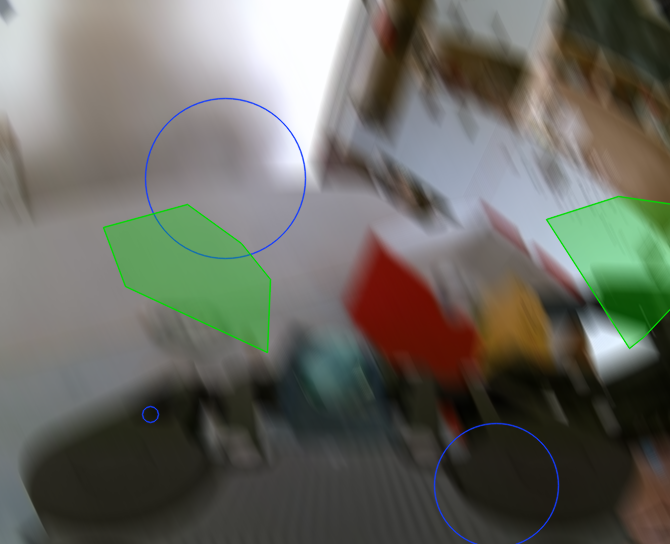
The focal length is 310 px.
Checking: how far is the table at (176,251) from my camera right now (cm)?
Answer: 38.6
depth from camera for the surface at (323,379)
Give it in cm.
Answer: 12.7
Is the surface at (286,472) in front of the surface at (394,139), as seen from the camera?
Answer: yes
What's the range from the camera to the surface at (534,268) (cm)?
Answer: 42.6
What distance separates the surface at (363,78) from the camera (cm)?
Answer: 247.7
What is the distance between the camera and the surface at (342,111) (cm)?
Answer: 270.5
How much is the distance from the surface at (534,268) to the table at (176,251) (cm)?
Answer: 52.2
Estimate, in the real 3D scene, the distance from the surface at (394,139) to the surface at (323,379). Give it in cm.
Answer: 260.7
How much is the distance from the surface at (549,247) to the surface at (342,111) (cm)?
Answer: 216.2
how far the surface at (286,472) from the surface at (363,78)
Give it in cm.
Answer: 312.4
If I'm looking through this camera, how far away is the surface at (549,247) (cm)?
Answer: 161.2
